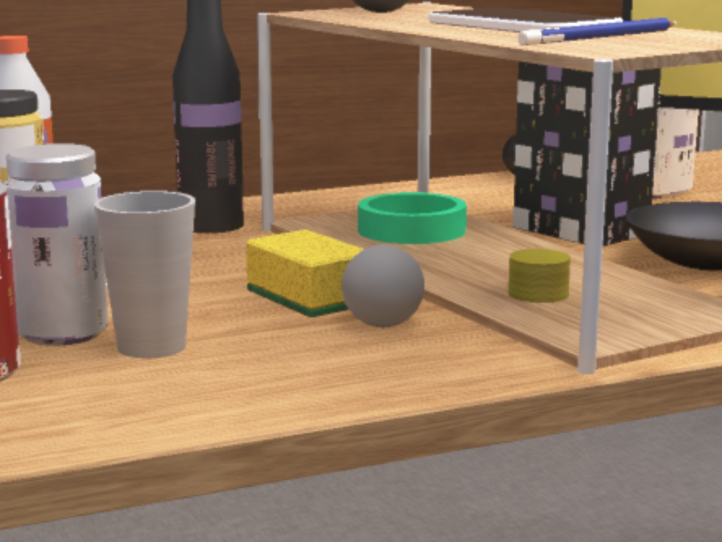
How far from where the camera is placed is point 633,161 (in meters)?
1.12

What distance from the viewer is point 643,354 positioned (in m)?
0.85

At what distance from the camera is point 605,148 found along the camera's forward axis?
784 millimetres

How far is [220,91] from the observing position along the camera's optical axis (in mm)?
1138

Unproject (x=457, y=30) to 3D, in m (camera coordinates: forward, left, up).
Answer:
(0.962, -0.069, 0.174)

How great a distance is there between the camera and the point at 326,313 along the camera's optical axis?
935 mm

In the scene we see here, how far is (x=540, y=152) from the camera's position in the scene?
1.15 m

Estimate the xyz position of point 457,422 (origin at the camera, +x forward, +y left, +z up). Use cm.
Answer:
(77.3, -5.6, -8.8)

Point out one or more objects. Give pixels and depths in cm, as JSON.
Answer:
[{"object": "pen", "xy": [594, 31], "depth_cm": 88.4}, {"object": "bottle", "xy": [208, 109], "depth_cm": 113.8}, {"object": "cup", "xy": [147, 269], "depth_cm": 82.3}]

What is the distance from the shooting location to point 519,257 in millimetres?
948

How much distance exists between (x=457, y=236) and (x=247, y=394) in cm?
37.9

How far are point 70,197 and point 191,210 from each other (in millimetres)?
80

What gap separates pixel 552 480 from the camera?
2334 millimetres
